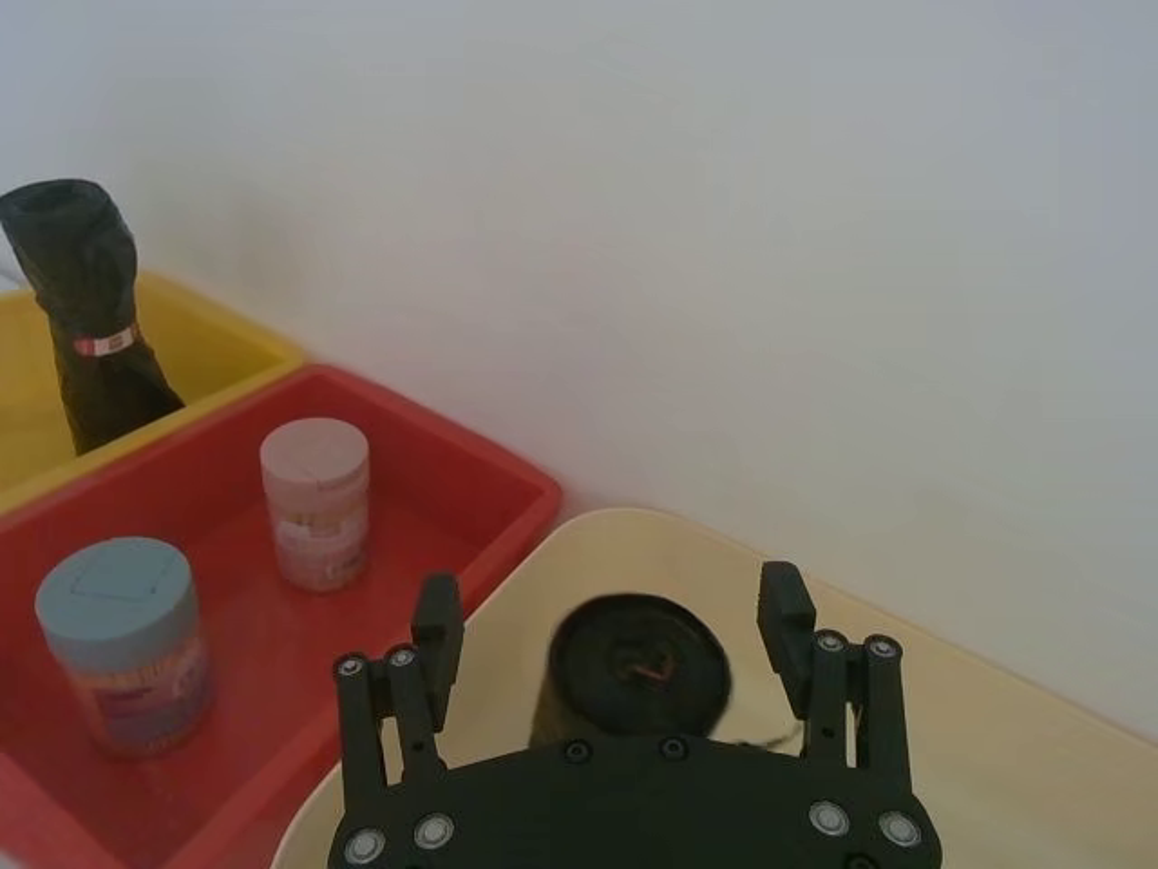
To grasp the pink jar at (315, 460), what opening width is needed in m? About 0.045 m, judging by the image.
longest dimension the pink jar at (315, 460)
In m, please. That's around 0.088 m.
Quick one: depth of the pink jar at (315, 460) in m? Looks like 0.329 m.
